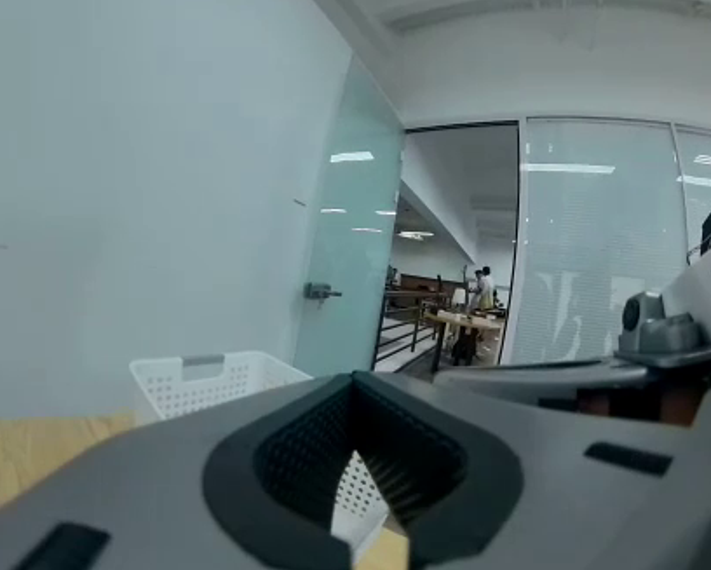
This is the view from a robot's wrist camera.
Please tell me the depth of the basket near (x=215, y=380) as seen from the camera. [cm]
43.5 cm
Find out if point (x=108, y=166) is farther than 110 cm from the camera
No
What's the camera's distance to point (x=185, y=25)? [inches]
20.9 in
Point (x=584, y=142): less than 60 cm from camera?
No
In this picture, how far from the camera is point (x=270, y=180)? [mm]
1023 mm
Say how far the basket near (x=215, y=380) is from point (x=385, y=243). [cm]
158.5 cm
